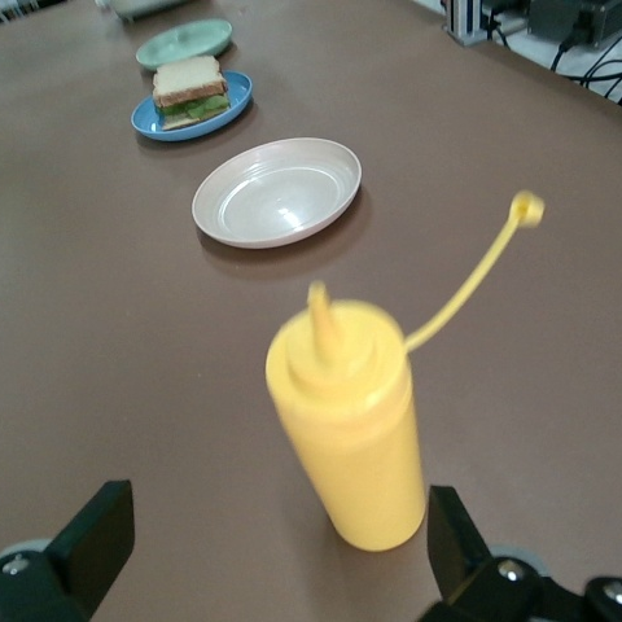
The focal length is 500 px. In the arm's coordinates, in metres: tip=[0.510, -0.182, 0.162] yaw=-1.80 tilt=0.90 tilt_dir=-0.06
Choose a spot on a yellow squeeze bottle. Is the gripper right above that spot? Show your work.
Yellow squeeze bottle: at (345, 421)
Spot straight below the gripper: (362, 620)
Error right in the picture ~ 0.020 m (measured parallel to the ground, though from here the point appears left of the landing spot)
Error up in the picture ~ 0.033 m
Picture right, in the arm's axes = (cos(yaw), sin(yaw)) = (cos(-1.80), sin(-1.80)) = (-0.227, -0.974)
Picture up, in the arm's axes = (-sin(yaw), cos(yaw)) = (0.974, -0.227)
Move = error right * picture right + error up * picture up = 0.020 * (-0.227, -0.974) + 0.033 * (0.974, -0.227) = (0.028, -0.027) m
Target = tip + move = (0.510, -0.182) + (0.028, -0.027) = (0.538, -0.209) m
Distance to move = sqrt(0.028**2 + (-0.027)**2) = 0.039 m
Lined up (within 0.02 m)? 0.039 >= 0.02, so no
